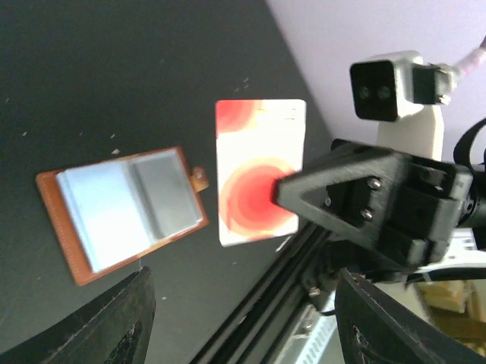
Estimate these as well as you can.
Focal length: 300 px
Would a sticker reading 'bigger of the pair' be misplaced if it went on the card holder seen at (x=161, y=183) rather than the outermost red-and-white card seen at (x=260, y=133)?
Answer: no
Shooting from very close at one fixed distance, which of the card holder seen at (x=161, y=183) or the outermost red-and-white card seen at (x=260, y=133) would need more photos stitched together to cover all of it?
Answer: the card holder
